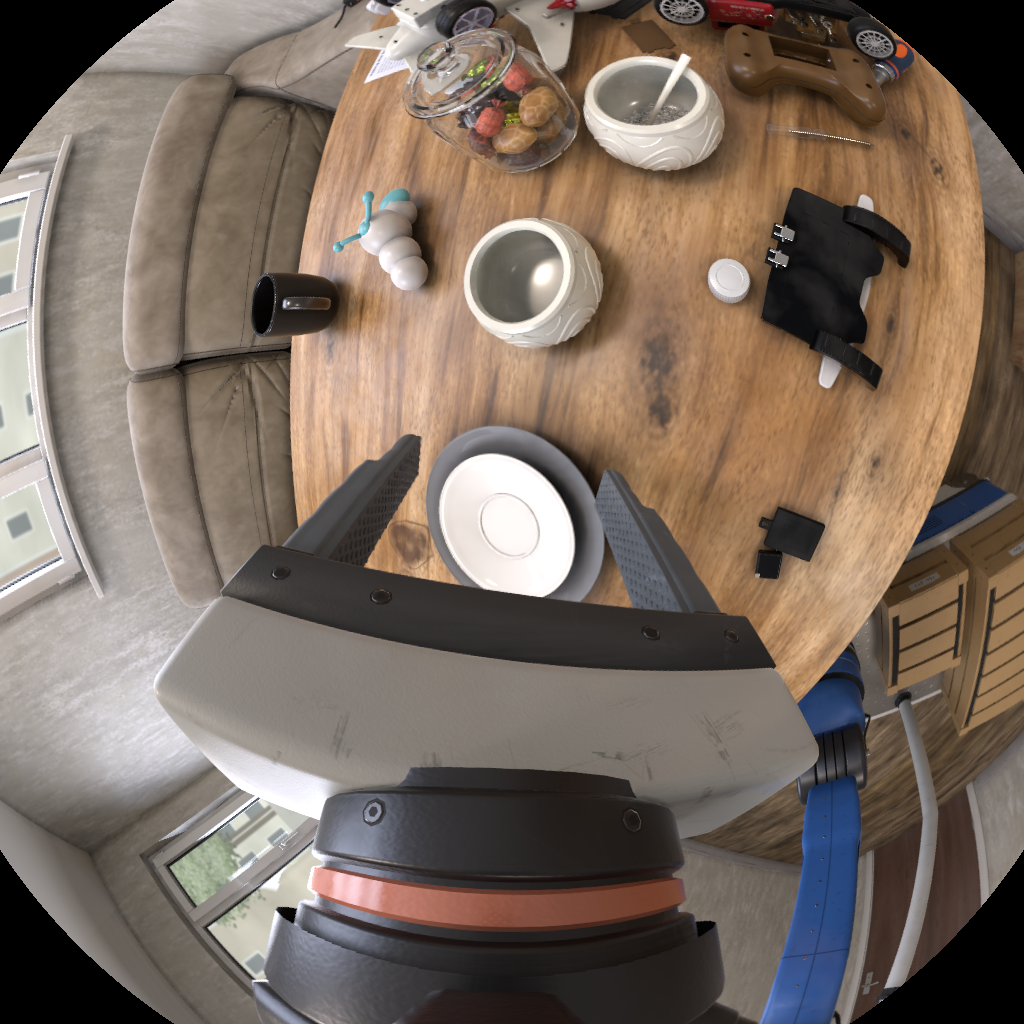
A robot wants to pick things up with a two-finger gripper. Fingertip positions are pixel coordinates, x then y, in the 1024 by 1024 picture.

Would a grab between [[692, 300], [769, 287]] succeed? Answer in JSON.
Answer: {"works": false, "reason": "blocked"}

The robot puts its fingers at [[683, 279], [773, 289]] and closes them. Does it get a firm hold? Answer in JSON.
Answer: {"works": false, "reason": "blocked"}

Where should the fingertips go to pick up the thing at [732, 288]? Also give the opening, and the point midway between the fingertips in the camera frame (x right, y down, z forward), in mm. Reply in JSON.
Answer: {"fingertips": [[702, 296], [751, 269]], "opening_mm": 46, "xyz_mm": [155, -166, 199]}

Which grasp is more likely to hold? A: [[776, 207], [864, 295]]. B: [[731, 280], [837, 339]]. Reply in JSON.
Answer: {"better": "A", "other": "finger_hits_object"}

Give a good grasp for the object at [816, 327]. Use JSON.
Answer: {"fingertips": [[758, 243], [864, 298]]}

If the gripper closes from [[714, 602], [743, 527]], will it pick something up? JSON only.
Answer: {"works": false, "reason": "misses"}

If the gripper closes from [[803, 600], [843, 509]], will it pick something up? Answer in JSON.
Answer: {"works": false, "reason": "misses"}

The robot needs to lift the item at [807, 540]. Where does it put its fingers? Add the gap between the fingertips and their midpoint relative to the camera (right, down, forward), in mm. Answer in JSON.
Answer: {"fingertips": [[740, 564], [834, 522]], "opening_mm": 90, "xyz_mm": [222, 26, 240]}

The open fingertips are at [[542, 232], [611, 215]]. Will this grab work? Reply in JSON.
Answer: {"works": false, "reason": "finger_hits_object"}

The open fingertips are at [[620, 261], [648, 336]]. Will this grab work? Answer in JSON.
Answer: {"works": false, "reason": "misses"}

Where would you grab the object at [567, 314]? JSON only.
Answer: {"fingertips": [[507, 354], [528, 311]]}

